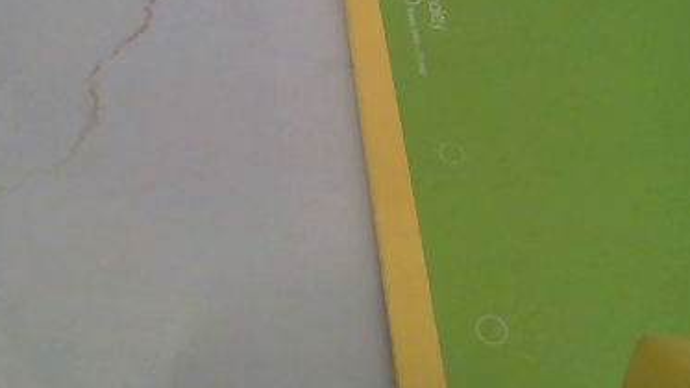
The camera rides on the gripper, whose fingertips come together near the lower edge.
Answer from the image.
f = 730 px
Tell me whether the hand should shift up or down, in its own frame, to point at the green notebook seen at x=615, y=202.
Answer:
Down
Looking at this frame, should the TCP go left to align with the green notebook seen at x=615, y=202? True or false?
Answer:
False
